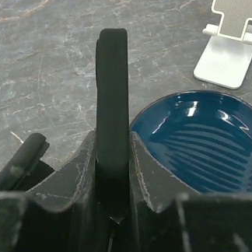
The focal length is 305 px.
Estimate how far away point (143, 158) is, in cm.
10.5
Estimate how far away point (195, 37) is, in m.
0.476
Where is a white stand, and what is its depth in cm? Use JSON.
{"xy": [236, 26], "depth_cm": 39.1}
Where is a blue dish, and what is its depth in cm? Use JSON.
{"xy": [220, 142], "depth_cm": 35.2}
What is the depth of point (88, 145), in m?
0.122
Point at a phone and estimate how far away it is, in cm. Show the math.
Location: (112, 88)
Edges: (112, 29), (112, 215)
Span in the image = 215 − 29 = 186 px
Physical span ≈ 7.4 cm
Distance from the camera = focal length × physical span / span in the image = 305 × 7.4 / 186 = 12.1 cm
